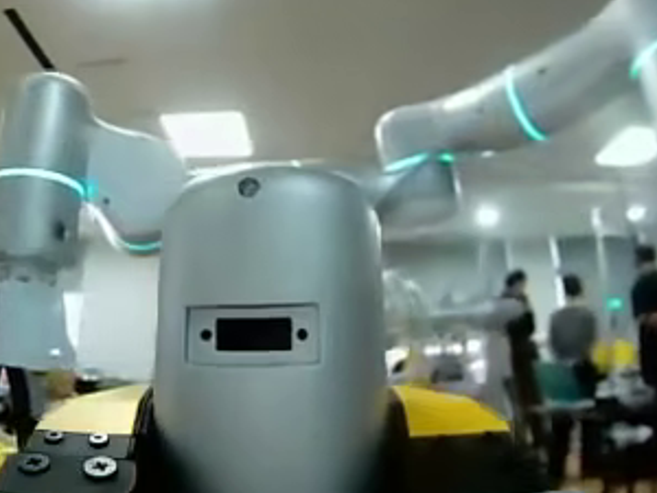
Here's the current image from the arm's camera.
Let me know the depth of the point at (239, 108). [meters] around 3.01 metres
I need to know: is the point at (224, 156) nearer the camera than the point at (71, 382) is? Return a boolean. false
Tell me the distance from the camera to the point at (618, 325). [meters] around 3.90 metres
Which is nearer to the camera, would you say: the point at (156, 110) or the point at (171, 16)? the point at (171, 16)
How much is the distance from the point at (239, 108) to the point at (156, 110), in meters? around 0.59 metres
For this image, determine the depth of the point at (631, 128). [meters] around 3.28 metres
